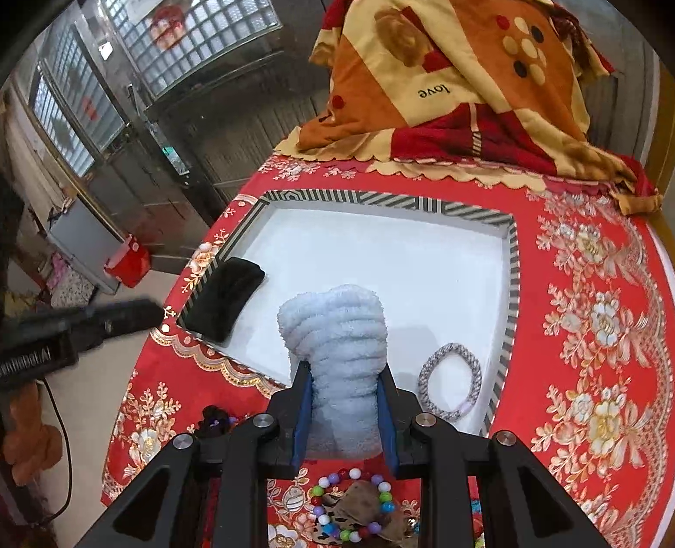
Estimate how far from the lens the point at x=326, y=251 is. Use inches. Roughly 12.3 in
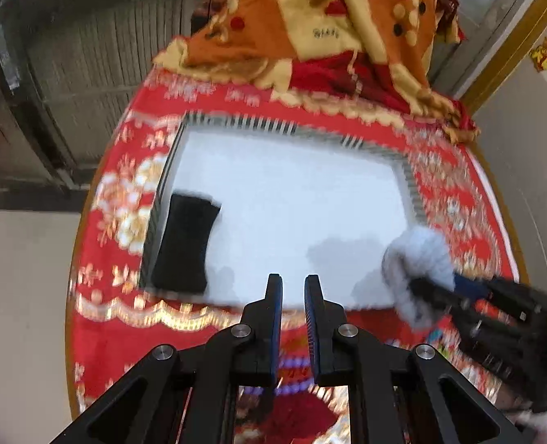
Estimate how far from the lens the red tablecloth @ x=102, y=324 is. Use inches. Roughly 7.8 in
